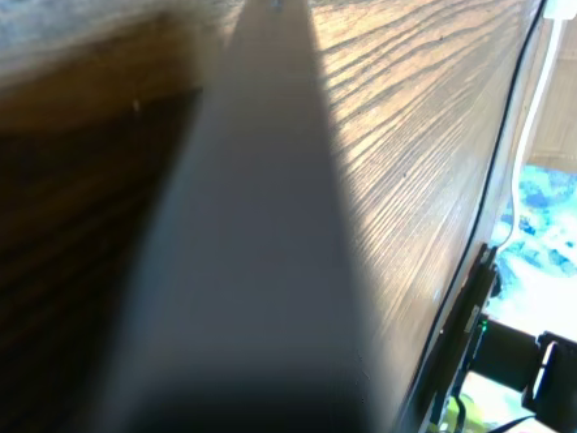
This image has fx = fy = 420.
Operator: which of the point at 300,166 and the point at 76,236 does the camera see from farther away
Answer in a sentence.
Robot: When the point at 300,166 and the point at 76,236 are compared by camera distance, the farther is the point at 300,166.
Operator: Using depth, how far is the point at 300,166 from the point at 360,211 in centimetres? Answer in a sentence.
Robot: The point at 360,211 lies at a distance from the point at 300,166 of about 5.0 centimeters.
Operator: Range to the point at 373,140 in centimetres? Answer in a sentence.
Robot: In this image, the depth of the point at 373,140 is roughly 14.3 centimeters.
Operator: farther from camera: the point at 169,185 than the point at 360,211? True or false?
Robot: False
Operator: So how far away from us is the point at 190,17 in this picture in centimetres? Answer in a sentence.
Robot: The point at 190,17 has a depth from the camera of 6.6 centimeters.
